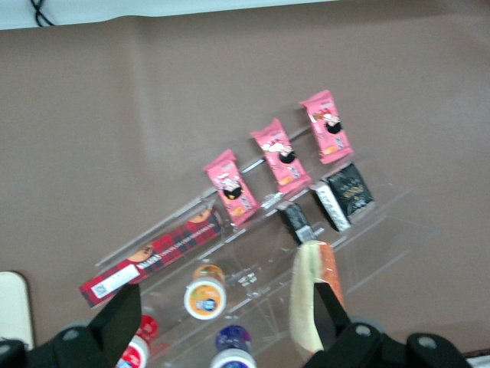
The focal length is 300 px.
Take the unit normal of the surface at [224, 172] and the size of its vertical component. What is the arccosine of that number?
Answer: 2 degrees
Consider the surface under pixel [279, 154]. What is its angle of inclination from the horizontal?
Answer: 2 degrees
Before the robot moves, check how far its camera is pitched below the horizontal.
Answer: 88 degrees
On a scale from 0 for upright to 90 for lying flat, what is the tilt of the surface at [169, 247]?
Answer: 86 degrees
